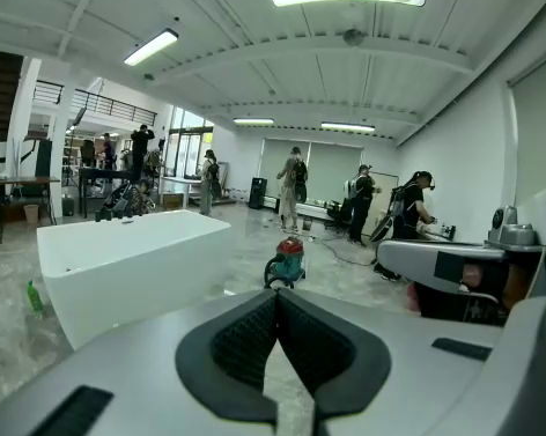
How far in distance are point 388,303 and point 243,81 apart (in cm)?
426.8

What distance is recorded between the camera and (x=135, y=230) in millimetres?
1184

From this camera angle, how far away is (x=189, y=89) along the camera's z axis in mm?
3207

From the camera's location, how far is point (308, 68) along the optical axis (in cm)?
220.1

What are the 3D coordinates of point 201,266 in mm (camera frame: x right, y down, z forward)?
(-617, 428, 1455)

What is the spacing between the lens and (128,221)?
51.41 inches

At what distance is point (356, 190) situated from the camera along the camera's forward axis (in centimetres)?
355.7

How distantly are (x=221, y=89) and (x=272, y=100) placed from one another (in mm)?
1177

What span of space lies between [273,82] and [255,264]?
10.575 ft

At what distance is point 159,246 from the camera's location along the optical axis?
103.3cm

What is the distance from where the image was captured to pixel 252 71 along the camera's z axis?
8.026 ft

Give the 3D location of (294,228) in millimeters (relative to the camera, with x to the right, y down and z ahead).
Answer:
(505, 250, 4128)

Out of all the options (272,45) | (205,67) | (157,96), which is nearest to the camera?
(272,45)

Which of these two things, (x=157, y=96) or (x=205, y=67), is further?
(x=157, y=96)

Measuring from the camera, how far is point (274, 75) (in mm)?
2535

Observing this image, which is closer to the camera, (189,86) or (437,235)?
(437,235)

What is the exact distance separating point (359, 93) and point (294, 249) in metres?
3.056

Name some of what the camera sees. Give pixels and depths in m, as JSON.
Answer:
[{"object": "vacuum", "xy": [286, 261], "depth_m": 1.932}]
